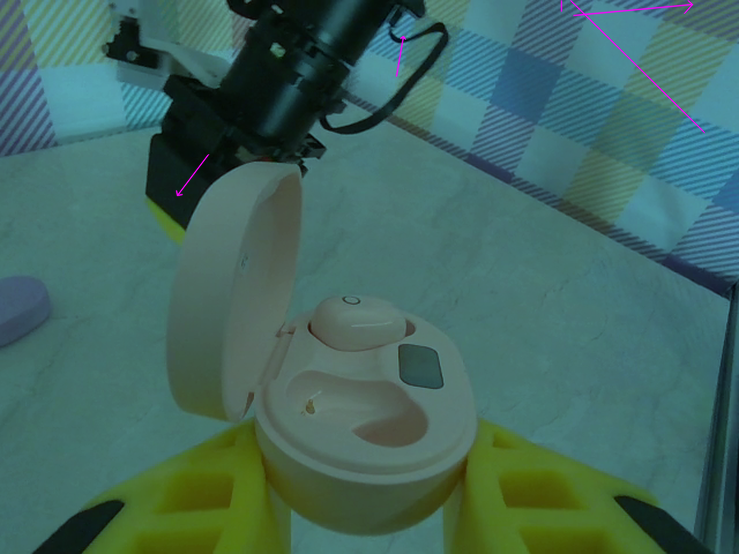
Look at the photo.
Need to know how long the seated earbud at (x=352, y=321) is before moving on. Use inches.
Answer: 0.8 inches
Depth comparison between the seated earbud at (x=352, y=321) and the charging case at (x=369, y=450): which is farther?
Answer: The seated earbud
